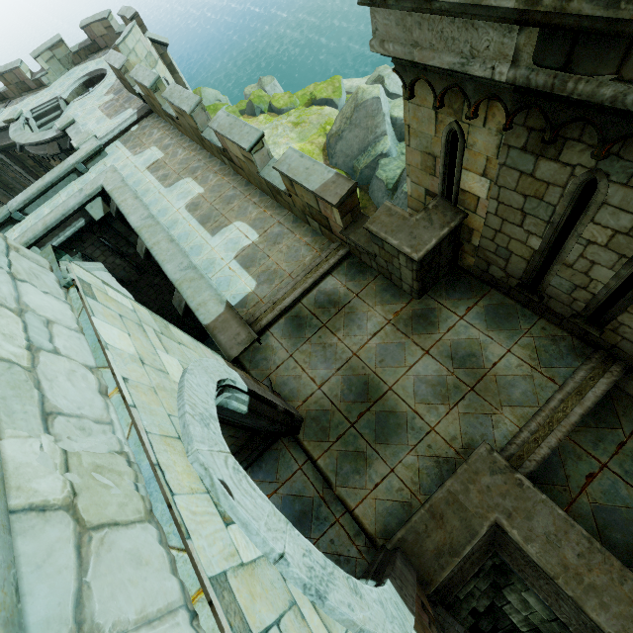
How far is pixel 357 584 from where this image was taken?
227cm

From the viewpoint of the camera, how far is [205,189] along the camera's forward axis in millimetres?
11141

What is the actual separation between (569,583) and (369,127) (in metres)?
25.2

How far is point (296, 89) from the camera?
56.9 meters

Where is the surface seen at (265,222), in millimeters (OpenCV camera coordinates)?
(-1528, -2833, 9492)

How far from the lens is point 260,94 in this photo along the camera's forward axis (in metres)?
29.8

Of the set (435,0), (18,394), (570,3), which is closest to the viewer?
(18,394)

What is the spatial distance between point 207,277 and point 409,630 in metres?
7.69

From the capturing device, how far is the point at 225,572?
4.60 feet

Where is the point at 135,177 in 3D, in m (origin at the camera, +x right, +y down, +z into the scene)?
(-7.36, -5.66, 12.90)

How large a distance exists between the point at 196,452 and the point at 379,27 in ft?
17.2

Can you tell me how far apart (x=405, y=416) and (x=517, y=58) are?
5.11 metres

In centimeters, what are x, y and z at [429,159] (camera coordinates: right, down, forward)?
(191, -264, 534)

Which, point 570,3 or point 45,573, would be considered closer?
point 45,573

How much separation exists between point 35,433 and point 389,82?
102ft

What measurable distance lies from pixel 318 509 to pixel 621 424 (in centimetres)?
500

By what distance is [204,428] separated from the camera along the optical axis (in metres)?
2.14

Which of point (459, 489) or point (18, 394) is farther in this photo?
point (459, 489)

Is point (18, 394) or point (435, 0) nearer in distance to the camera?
point (18, 394)

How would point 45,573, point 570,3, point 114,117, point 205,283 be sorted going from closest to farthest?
point 45,573 → point 570,3 → point 205,283 → point 114,117

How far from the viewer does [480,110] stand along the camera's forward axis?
4.07 m

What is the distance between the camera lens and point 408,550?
173 inches

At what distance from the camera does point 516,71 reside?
10.5 feet
